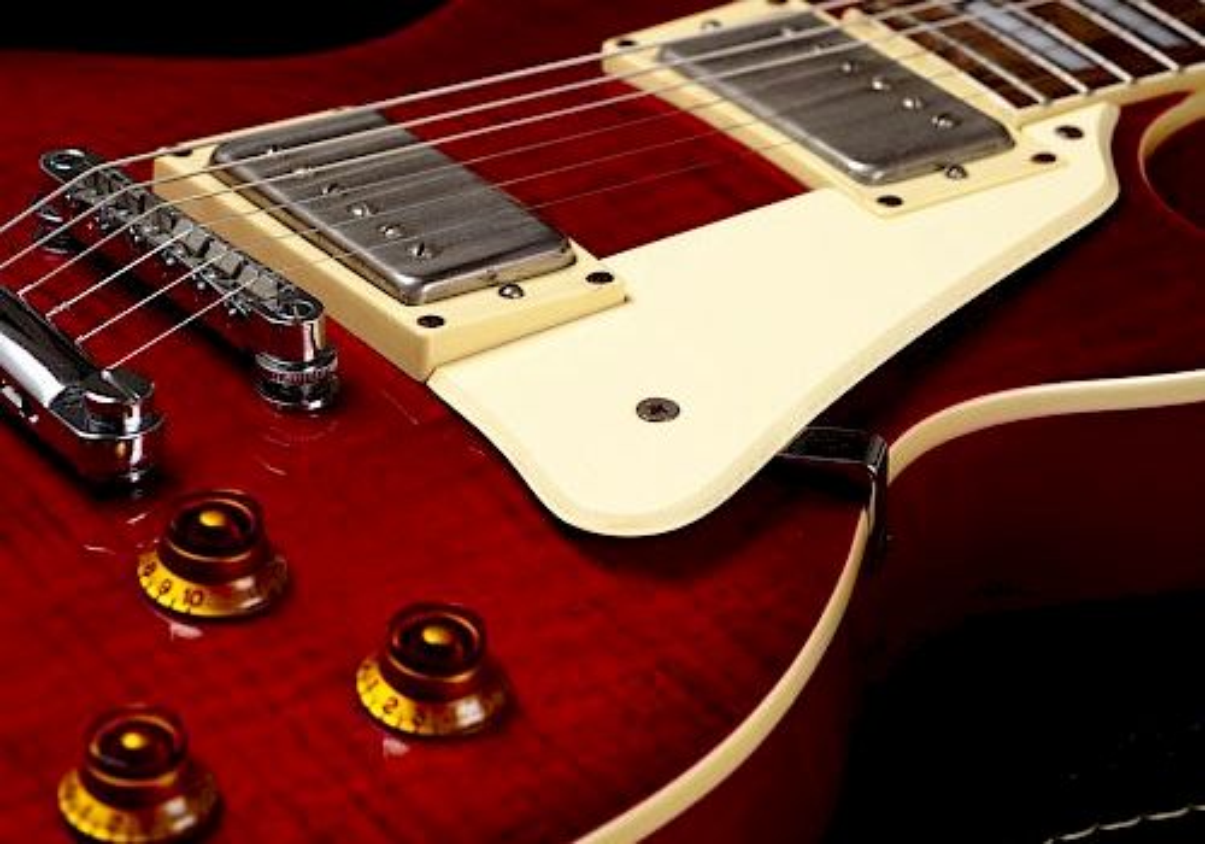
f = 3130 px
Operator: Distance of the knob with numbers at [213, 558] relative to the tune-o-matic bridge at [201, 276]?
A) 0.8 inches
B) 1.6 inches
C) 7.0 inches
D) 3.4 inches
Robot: D)
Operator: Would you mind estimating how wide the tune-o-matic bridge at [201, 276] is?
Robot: 0.6 inches
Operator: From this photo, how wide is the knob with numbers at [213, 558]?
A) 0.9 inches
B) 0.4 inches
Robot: A)
